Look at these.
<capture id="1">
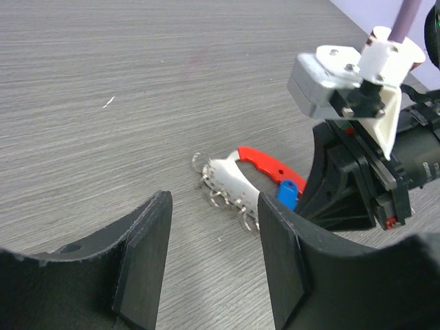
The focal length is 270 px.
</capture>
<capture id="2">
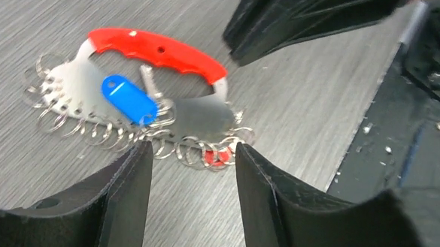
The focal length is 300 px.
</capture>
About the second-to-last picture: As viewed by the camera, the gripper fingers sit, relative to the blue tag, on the left.
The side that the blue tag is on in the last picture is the left.
